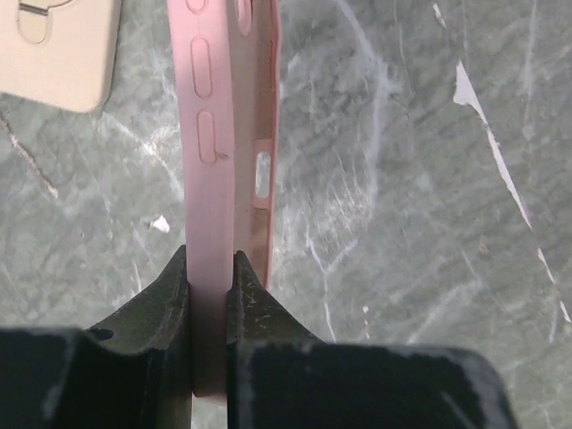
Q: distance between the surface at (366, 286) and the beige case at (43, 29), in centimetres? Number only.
22.6
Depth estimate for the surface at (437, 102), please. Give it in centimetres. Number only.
21.8
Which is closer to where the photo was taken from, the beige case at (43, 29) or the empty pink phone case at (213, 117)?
empty pink phone case
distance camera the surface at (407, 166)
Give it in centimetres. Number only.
23.2
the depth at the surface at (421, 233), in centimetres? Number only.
24.8
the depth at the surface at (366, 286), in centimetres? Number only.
26.4
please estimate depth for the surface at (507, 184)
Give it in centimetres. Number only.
23.6
